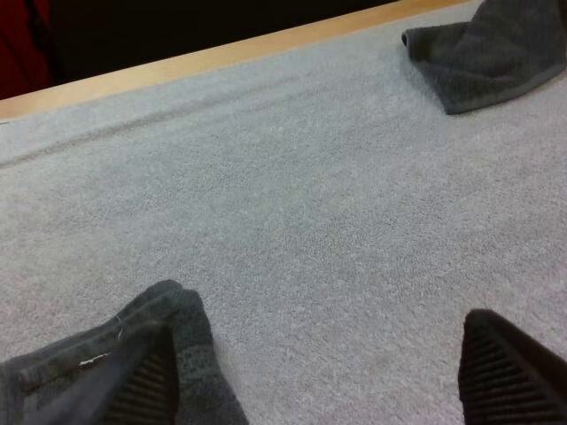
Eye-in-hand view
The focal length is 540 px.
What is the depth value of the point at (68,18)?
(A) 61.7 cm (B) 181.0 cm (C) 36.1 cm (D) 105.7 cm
D
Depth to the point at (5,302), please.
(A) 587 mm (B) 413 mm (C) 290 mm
B
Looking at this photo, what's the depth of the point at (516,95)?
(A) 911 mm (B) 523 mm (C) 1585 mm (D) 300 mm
B
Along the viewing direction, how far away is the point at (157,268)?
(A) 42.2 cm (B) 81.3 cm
A
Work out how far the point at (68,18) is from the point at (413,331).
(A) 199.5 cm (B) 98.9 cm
B
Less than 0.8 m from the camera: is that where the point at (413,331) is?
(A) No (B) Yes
B
